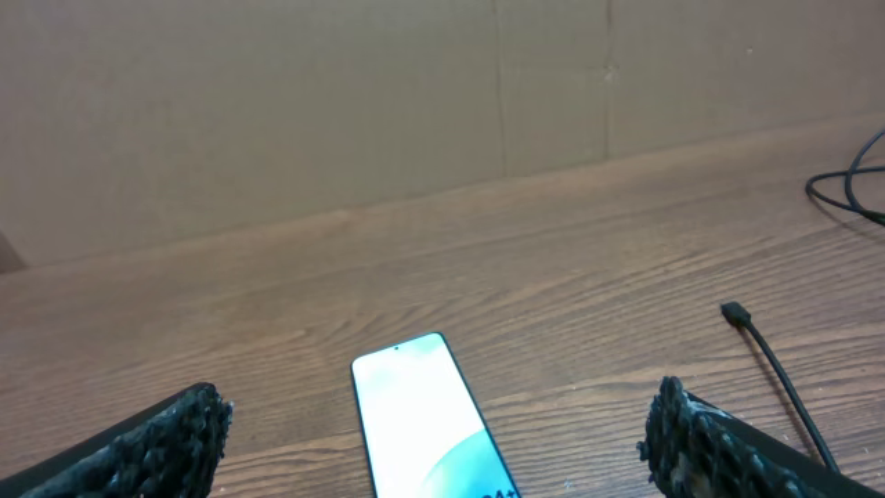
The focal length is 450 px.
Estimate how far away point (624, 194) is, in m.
0.536
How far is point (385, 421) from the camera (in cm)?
29.2
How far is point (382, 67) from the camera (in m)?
0.550
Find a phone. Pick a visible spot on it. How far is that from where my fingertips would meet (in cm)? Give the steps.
Where the fingertips would meet: at (438, 408), depth ≈ 9.5 cm
Phone: at (432, 448), depth ≈ 26.9 cm
Ahead = object depth − fingertip depth = 26.9 − 9.5 = 17.4 cm
Right of the fingertips ≈ -0.6 cm
Down from the fingertips ≈ 8.6 cm
Straight-line distance = √(ahead² + right² + down²) = √(17.4² + (-0.6)² + 8.6²) = 19.4 cm
